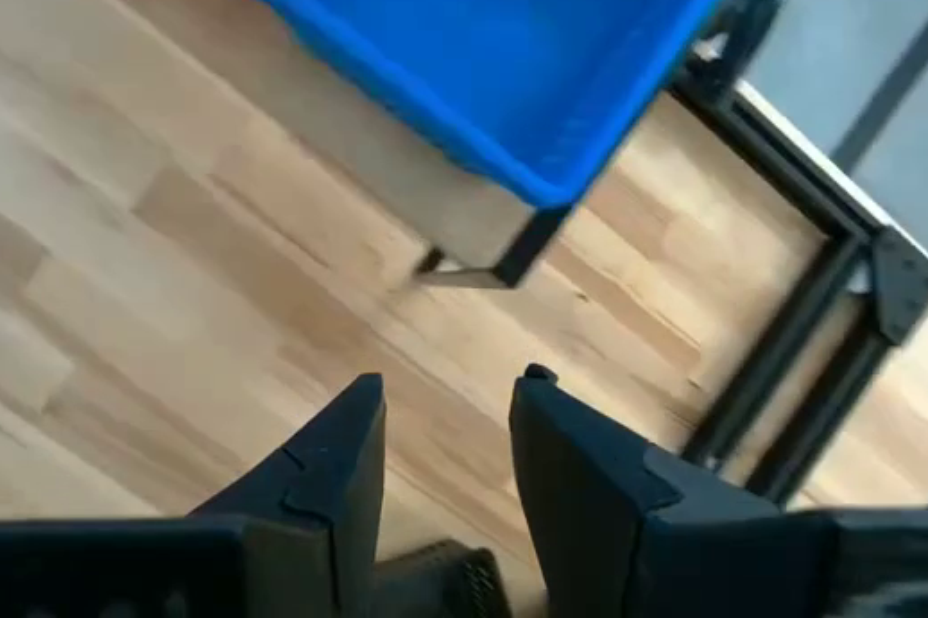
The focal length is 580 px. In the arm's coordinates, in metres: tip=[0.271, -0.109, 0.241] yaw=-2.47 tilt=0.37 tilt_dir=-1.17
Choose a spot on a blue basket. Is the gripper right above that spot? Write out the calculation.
Blue basket: pixel (509, 63)
Going straight down, the gripper lands at: (371, 324)
Error right in the image ≈ 0.043 m
Error up in the image ≈ 0.105 m
Image right, in the arm's axes = (cos(yaw), sin(yaw)) = (cos(-2.47), sin(-2.47)) = (-0.783, -0.622)
Image up, in the arm's axes = (-sin(yaw), cos(yaw)) = (0.622, -0.783)
Move = error right × image right + error up × image up = 0.043 × (-0.783, -0.622) + 0.105 × (0.622, -0.783) = (0.032, -0.109) m
Target = tip + move = (0.271, -0.109) + (0.032, -0.109) = (0.303, -0.218) m
Distance to move = √(0.032² + (-0.109)²) = 0.114 m
Lined up (within 0.02 m)? 0.114 ≥ 0.02, so no
